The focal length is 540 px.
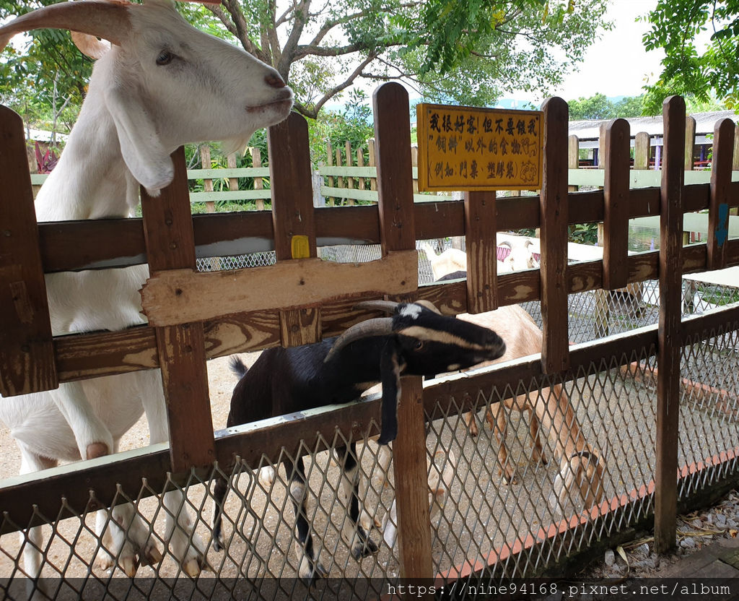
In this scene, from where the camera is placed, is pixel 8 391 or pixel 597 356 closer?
pixel 8 391

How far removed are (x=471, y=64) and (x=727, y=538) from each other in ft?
38.6

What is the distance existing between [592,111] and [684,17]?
135 feet

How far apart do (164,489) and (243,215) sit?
0.90m

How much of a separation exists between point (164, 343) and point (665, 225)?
92.6 inches

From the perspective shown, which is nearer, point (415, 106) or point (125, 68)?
point (125, 68)

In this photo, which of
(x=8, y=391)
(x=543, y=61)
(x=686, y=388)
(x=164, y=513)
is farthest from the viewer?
(x=543, y=61)

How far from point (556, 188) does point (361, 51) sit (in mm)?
10597

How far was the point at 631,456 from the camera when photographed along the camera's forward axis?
3.98m

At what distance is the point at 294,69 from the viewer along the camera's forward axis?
1436 centimetres

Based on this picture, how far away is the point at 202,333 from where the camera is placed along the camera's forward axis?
1.70m

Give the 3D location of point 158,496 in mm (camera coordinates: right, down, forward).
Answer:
(-676, 627, 1741)

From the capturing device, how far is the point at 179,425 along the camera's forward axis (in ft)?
5.57

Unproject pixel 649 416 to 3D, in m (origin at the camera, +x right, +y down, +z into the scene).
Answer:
(2.30, 0.95, 4.46)

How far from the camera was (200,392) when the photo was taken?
68.0 inches

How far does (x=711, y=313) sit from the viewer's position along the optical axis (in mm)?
3008

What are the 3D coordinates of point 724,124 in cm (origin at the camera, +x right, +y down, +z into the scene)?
(180, -89, 275)

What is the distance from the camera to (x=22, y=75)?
5488 millimetres

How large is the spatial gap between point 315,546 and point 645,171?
15.6ft

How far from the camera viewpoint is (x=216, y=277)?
66.9 inches

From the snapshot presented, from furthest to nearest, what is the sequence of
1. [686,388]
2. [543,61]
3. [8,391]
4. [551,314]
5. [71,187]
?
[543,61], [686,388], [551,314], [71,187], [8,391]

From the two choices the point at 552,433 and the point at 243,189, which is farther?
the point at 243,189

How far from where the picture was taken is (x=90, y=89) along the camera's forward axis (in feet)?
6.13
